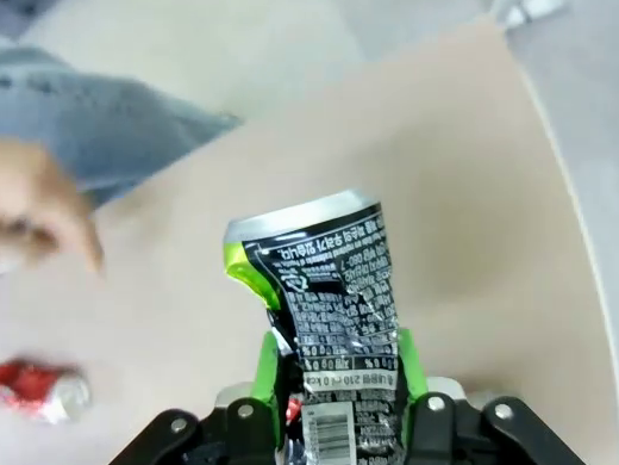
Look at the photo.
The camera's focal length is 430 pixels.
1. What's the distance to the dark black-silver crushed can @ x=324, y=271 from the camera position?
Approximately 113 mm.
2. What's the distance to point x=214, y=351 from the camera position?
Approximately 342 mm.
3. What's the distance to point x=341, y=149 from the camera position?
Approximately 297 mm.
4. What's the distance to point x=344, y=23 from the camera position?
Approximately 1115 mm.
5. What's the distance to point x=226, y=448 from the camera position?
Approximately 98 mm.
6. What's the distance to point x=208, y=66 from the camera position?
Approximately 1210 mm.
